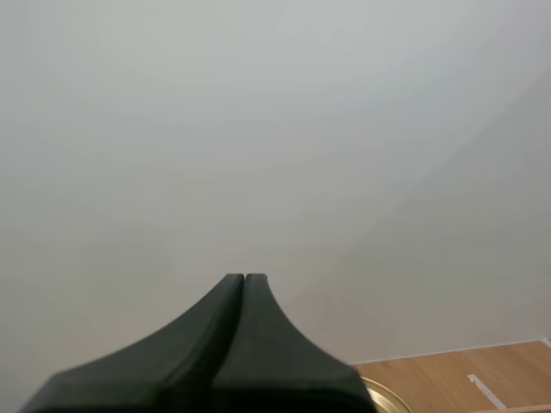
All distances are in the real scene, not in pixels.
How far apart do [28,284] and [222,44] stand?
450 millimetres

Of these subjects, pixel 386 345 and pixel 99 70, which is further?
pixel 386 345

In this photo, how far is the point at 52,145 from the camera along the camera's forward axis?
18.13 inches

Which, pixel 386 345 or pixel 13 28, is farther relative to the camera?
pixel 386 345

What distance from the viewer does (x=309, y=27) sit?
45.6cm

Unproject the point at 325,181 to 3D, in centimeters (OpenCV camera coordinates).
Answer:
(6.7, -3.0, 49.6)

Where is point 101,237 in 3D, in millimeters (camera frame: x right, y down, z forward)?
(-263, 51, 490)

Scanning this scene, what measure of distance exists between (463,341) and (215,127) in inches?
20.67

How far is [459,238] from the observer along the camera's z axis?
0.524 meters

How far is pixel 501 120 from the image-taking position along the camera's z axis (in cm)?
49.7

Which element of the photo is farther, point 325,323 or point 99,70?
point 325,323

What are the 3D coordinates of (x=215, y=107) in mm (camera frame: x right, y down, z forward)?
(-90, -132, 467)

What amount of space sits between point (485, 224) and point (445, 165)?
11.7 centimetres

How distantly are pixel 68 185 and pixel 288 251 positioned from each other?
331mm

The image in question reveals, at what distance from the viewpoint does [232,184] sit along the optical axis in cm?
48.8

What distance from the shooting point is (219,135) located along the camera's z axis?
475mm

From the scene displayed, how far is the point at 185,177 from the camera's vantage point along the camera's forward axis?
48.3cm

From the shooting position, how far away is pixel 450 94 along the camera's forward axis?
486mm

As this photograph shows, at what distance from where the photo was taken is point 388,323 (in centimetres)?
54.0

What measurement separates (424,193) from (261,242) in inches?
10.13

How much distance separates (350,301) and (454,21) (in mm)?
438
